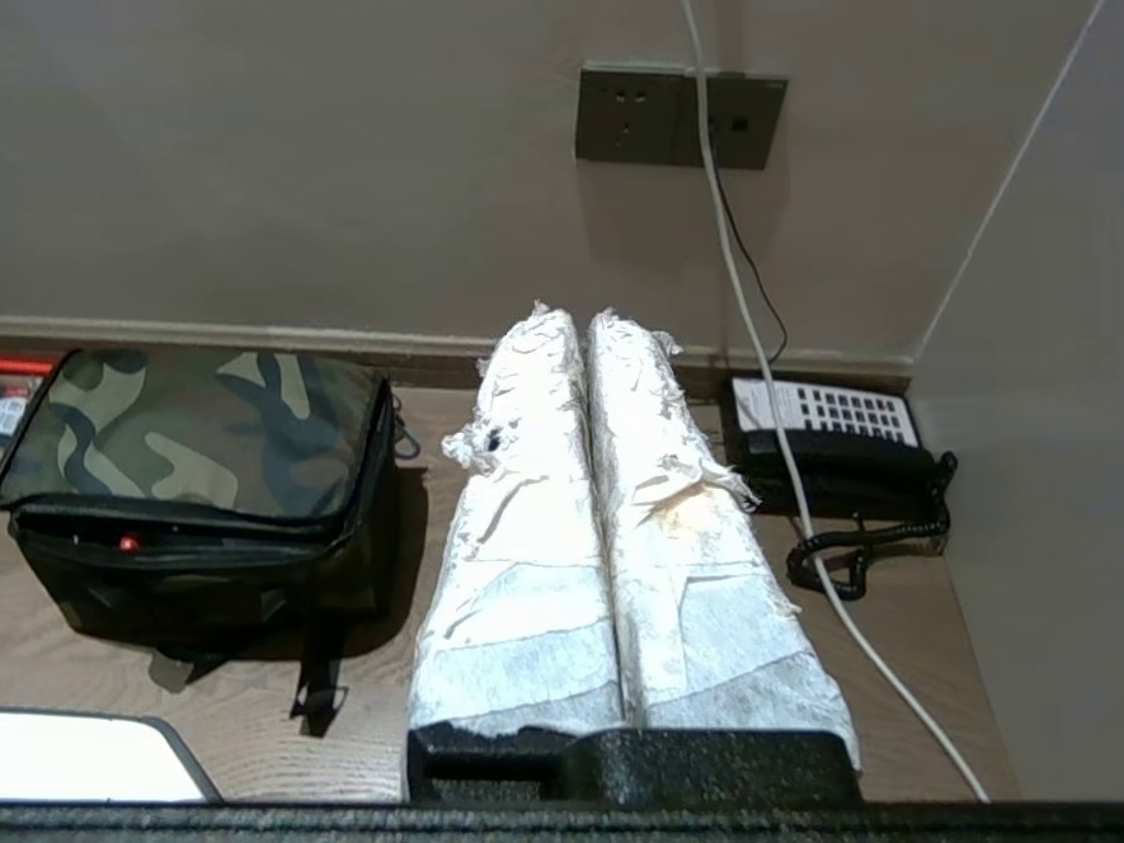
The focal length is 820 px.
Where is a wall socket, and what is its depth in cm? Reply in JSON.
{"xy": [639, 104], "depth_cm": 73.4}
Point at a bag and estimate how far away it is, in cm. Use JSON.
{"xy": [193, 483], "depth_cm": 70.6}
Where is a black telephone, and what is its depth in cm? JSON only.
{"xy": [870, 476], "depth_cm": 86.6}
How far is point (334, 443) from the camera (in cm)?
73.5
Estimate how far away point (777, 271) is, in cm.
86.9
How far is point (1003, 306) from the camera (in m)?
0.771
